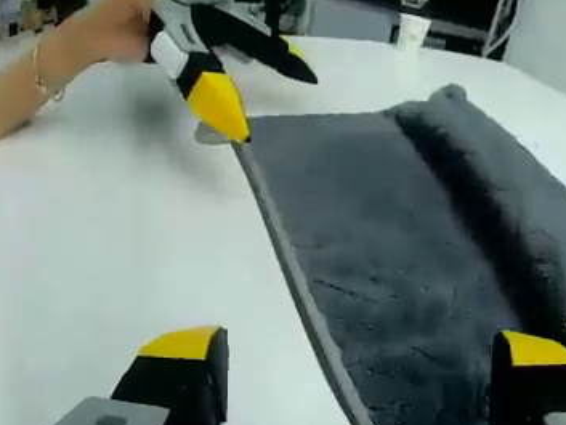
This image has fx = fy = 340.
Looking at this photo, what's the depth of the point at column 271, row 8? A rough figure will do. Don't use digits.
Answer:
sixty-two centimetres
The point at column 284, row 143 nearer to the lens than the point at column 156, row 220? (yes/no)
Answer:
no
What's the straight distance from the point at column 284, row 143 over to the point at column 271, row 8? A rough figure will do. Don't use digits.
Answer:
fifty-two centimetres
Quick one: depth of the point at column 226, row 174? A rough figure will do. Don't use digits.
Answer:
twenty-four centimetres
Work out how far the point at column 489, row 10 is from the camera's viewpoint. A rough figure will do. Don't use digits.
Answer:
two hundred fifteen centimetres
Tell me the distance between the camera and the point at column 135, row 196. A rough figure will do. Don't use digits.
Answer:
twenty-one centimetres
